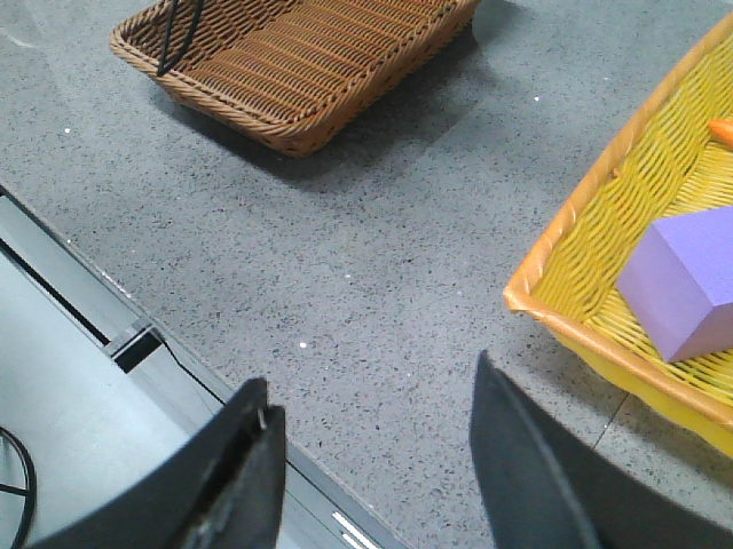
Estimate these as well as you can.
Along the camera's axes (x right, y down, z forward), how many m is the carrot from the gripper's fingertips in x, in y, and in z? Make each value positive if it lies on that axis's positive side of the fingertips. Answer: (0.276, -0.135, 0.325)
